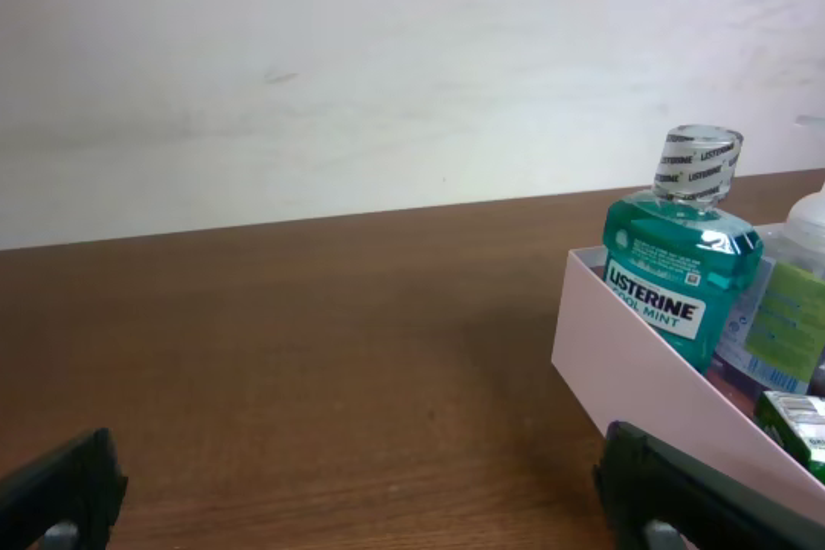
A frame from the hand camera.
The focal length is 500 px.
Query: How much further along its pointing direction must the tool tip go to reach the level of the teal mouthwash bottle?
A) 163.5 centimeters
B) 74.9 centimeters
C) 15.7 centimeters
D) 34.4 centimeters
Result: C
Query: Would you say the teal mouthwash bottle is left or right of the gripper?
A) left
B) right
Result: B
